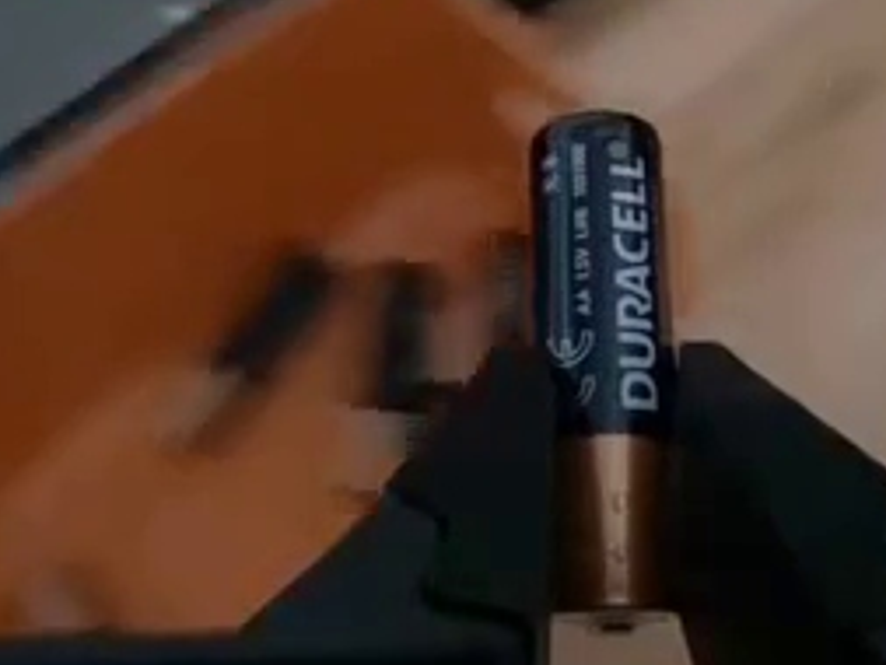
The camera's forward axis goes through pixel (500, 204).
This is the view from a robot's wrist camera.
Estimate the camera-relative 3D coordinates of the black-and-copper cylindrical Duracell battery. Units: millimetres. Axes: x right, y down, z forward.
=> (9, 12, 98)
